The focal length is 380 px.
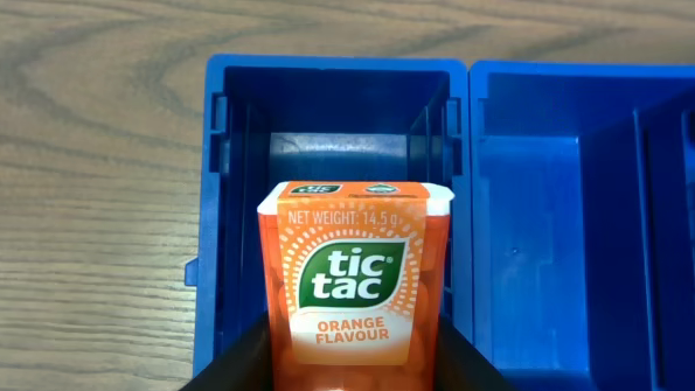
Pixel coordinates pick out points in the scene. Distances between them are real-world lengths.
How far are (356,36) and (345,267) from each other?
199 millimetres

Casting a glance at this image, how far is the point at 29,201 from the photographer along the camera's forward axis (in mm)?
219

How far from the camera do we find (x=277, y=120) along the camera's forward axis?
8.14 inches

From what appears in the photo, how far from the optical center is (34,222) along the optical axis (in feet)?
0.713

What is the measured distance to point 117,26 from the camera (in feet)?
0.762

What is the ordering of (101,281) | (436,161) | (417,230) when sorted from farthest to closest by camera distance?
(101,281) > (436,161) > (417,230)

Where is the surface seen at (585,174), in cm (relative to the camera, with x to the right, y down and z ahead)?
(14.1, -1.2, 22.3)

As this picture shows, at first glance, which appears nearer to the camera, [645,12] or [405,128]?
[405,128]

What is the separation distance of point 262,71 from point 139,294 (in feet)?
0.490

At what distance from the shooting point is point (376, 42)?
0.772ft

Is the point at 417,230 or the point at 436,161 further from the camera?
the point at 436,161

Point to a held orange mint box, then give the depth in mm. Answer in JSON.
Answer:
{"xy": [356, 283], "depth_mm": 72}

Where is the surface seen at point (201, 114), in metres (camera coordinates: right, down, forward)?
(-0.088, -0.049, 0.227)

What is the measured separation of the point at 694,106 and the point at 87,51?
317mm

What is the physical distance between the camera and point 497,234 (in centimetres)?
22.2

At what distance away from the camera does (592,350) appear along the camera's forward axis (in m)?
0.212

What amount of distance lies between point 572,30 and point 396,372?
0.254 meters

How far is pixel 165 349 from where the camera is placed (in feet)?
0.693
